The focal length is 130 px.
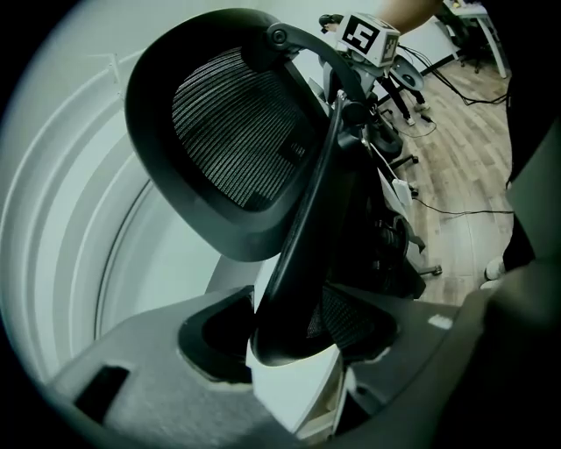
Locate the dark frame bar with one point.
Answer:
(307,237)

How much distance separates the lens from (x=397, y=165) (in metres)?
0.928

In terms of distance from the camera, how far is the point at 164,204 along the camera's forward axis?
0.765 m

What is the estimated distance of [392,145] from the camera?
646mm

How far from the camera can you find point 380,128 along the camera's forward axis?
66.0 cm

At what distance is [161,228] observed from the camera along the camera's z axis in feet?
2.412

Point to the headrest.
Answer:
(232, 131)

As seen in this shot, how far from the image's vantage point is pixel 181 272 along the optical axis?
0.746 m

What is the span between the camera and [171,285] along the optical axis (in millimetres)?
696

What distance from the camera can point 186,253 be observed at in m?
0.783
